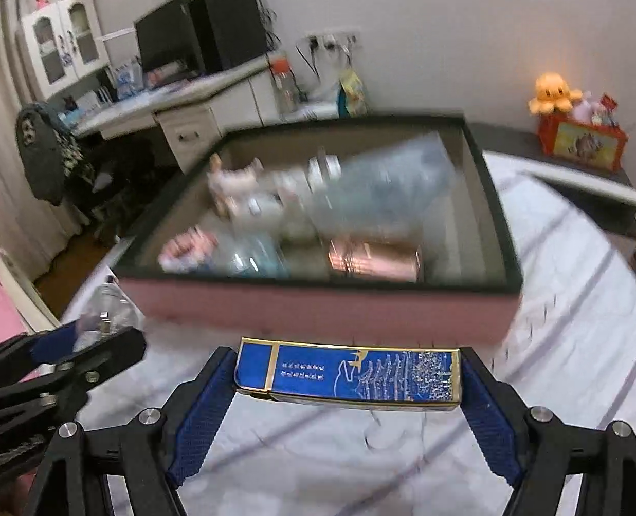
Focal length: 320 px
1. What is the direct line distance between pixel column 298, row 386 and the copper-coloured case seen at column 375, row 259 in m? A rough figure will do. Leave out the unit.
0.10
2. How far does the copper-coloured case seen at column 375, row 259 lie from the point of view of this shot in m? A rough figure will do. Leave out the unit.
0.18
3. How far is it from pixel column 143, row 77 over to pixel column 345, row 471 in m? A rough figure will do. Leave out the unit.
2.24
4. how far pixel column 252, row 466 from pixel column 262, row 226
Give it in m. A rough figure will do. Leave out the unit.
0.17
5. Tell me how far into the scene pixel column 298, row 386 sits, measured from the camera. Give it in m. A rough figure will do. Leave out the unit.
0.10
6. Estimate, in the real 3D scene, the distance from pixel column 528, row 72 to pixel column 278, row 324. Give it in m. A rough figure will do. Leave out the unit.
1.27
